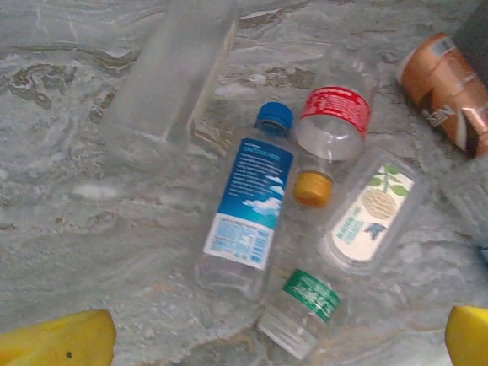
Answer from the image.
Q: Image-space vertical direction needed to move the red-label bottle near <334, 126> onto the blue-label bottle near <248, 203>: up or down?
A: down
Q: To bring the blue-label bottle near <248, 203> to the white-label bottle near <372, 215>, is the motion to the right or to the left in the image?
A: right
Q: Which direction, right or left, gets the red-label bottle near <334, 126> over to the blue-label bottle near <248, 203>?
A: left
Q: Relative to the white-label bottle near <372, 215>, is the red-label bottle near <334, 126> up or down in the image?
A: up
